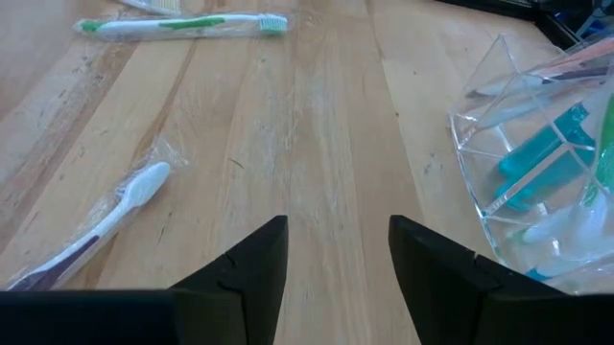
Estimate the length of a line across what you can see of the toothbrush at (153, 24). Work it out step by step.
True size: about 19.3 cm
Opposite edges: (74, 26), (287, 23)
Size in pixels = sqrt((287 - 74)^2 + (26 - 23)^2) = 213 px
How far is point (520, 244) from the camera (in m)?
0.207
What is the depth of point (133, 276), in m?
0.155
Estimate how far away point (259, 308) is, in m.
0.068
